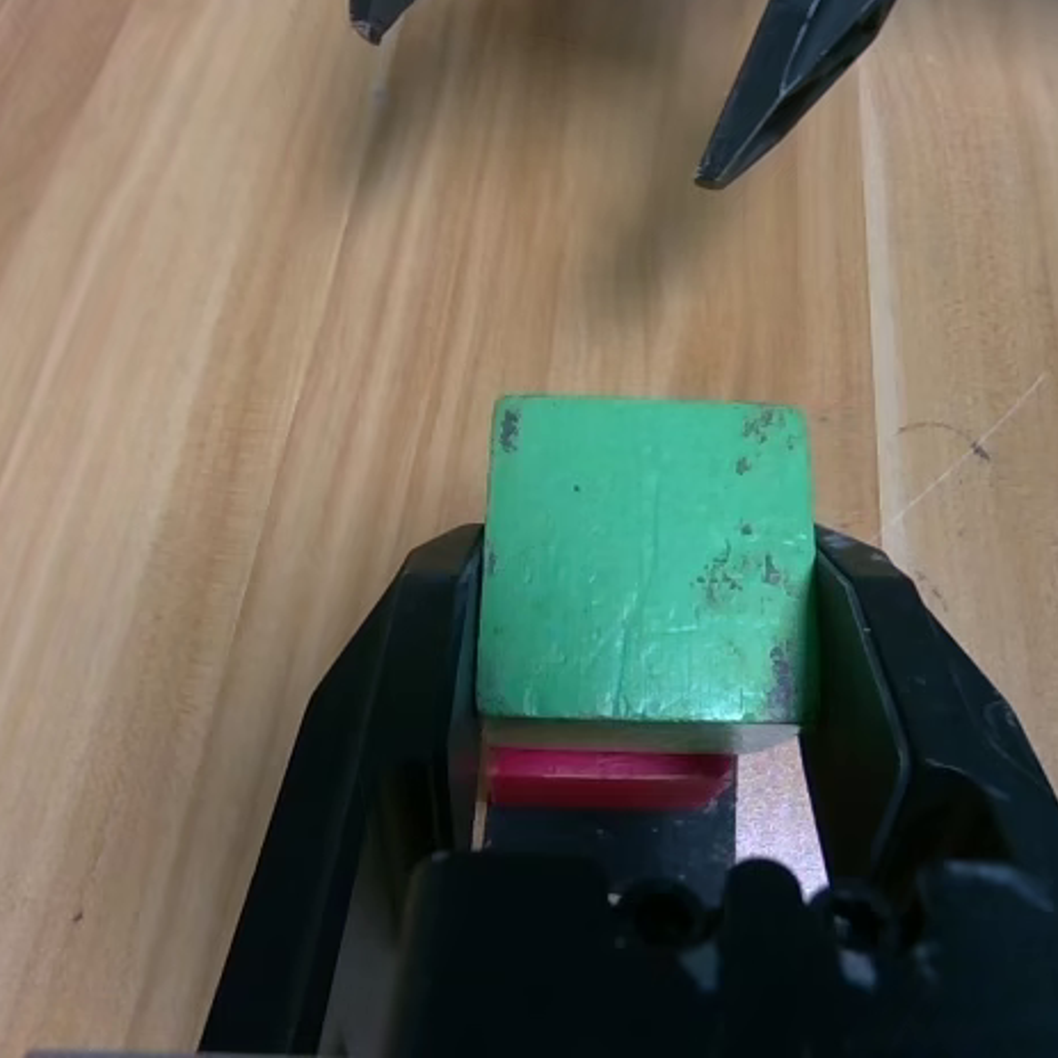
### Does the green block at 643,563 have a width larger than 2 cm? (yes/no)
Yes

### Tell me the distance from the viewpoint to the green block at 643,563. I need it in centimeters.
10.7 cm

